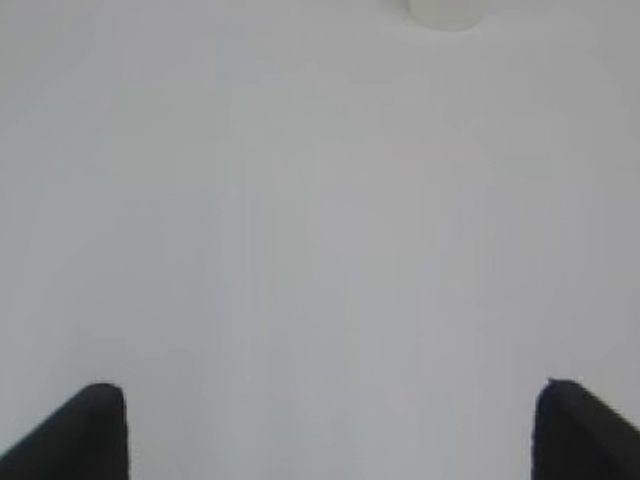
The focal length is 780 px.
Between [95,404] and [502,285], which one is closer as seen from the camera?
[95,404]

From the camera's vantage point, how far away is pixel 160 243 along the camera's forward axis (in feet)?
1.41

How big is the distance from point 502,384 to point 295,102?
0.739 feet

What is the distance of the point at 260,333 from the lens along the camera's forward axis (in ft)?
1.30

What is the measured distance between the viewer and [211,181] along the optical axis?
459 millimetres

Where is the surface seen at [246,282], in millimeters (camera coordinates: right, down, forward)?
(-39, 23, 415)

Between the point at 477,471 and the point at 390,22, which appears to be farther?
the point at 390,22

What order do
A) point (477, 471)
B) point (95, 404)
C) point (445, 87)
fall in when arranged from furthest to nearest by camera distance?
point (445, 87) → point (477, 471) → point (95, 404)

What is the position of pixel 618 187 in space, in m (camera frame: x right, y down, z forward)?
(0.175, -0.031, 0.460)

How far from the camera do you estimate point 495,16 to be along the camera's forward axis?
1.833ft

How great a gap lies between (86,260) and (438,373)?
0.645 feet

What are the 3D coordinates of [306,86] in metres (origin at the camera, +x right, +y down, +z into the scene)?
(-0.009, -0.101, 0.511)

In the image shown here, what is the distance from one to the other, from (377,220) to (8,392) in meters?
0.21

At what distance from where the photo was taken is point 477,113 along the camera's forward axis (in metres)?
0.50

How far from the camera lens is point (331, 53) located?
53.1 centimetres

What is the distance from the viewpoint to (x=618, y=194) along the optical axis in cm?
45.8

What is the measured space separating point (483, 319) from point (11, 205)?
271 millimetres

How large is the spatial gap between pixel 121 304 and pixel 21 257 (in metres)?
0.07

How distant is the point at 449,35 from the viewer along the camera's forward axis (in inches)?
21.47

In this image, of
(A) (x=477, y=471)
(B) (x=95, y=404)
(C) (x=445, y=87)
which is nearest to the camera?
(B) (x=95, y=404)

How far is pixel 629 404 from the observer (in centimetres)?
37.6

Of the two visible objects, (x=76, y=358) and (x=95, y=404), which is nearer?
(x=95, y=404)

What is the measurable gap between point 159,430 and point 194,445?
0.02 m
